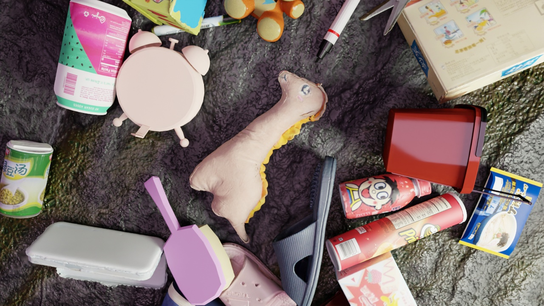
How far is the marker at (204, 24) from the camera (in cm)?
62.6
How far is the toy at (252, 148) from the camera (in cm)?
63.3
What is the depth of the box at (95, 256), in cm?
65.4
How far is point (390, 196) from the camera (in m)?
0.590
